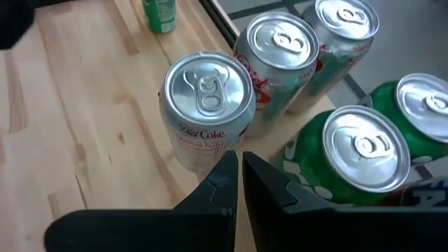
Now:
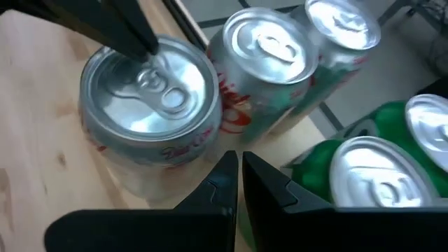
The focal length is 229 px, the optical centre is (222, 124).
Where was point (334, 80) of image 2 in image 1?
[339, 64]
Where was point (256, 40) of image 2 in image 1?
[272, 38]
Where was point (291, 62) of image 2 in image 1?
[299, 52]
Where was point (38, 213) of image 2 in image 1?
[107, 178]
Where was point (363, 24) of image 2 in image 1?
[365, 17]
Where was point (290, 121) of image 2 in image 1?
[309, 101]
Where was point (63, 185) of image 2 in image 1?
[123, 158]
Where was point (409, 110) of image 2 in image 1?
[401, 87]
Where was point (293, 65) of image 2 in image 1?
[301, 54]
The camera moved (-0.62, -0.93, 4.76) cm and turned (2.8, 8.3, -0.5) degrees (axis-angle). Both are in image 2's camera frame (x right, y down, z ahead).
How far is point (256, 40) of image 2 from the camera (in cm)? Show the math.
Same point in image 1: (272, 38)
Lens distortion: small
Without the rotation = (272, 38) rotated by (-2.8, -8.3, 0.5) degrees = (238, 52)
Disparity in x = 238 - 256 = -18 px
Pixels from centre = 238 - 222 = 16 px
Depth = (focal length * move right - pixels from centre * move ahead) / disparity = (229 * (-0.62) - 16 * 4.76) / (-18) = (-141.98 - 76.16) / (-18) = -218.14 / (-18) = 12.1 cm
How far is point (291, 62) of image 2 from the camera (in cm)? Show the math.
Same point in image 1: (299, 52)
Lens distortion: small
Without the rotation = (299, 52) rotated by (-2.8, -8.3, 0.5) degrees = (263, 67)
Disparity in x = 263 - 291 = -28 px
Pixels from centre = 263 - 222 = 41 px
Depth = (focal length * move right - pixels from centre * move ahead) / disparity = (229 * (-0.62) - 41 * 4.76) / (-28) = (-141.98 - 195.16) / (-28) = -337.14 / (-28) = 12.0 cm
